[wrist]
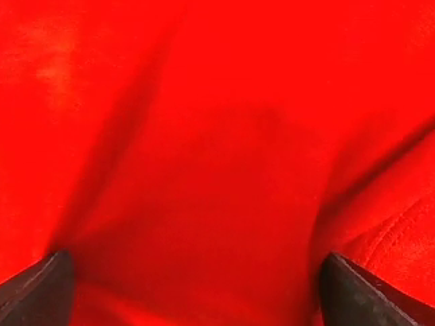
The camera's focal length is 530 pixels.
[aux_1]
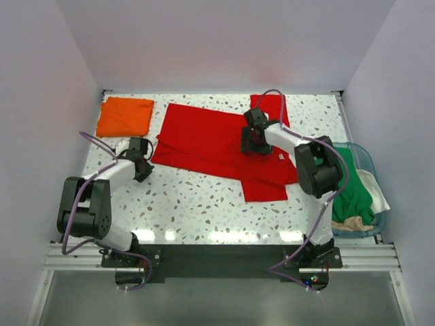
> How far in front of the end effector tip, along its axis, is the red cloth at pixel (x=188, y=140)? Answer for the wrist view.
0.014m forward.
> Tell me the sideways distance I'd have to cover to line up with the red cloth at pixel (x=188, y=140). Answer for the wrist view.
Probably 0.001m to the left.
